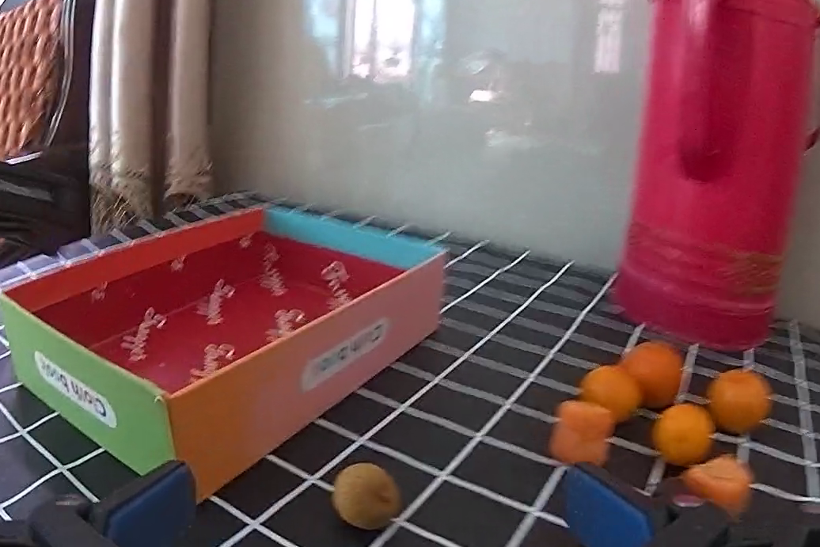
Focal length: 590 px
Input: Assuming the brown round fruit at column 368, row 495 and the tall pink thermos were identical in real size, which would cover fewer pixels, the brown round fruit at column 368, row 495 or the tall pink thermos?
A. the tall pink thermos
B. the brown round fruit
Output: A
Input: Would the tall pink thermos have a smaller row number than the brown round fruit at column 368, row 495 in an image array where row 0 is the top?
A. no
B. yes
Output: B
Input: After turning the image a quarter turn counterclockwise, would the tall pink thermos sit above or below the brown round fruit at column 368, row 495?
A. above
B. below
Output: A
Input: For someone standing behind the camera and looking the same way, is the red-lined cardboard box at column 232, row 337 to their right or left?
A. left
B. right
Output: A
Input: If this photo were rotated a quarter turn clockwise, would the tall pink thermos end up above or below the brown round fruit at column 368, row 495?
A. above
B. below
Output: B
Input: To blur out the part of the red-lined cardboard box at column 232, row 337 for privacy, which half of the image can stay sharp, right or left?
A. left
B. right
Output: B
